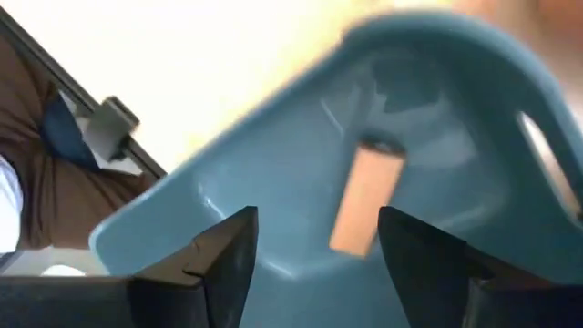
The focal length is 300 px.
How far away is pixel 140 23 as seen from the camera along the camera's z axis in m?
0.162

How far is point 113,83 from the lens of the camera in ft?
0.622

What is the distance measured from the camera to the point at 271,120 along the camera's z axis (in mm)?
172

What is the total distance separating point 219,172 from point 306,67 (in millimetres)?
96

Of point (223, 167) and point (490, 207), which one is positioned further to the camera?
point (223, 167)

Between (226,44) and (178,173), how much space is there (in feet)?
0.238

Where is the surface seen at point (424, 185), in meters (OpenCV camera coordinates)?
(0.076, 0.011, 0.169)

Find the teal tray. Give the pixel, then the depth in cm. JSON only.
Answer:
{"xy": [274, 173], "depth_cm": 19.3}

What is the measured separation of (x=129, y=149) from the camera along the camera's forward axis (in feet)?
0.712

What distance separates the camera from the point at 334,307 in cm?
18.5

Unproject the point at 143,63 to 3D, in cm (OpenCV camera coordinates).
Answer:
(-9.0, -6.1, 17.5)

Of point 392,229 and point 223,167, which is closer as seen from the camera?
point 392,229

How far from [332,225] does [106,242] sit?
133 mm

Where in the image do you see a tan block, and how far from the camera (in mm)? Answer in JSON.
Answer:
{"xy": [364, 195], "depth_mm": 165}

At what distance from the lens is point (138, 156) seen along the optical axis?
21.7 centimetres

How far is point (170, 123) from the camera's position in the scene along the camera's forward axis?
194 millimetres

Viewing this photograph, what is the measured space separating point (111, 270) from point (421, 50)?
0.629 feet

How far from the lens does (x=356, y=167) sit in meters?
0.159

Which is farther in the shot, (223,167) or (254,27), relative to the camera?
(223,167)
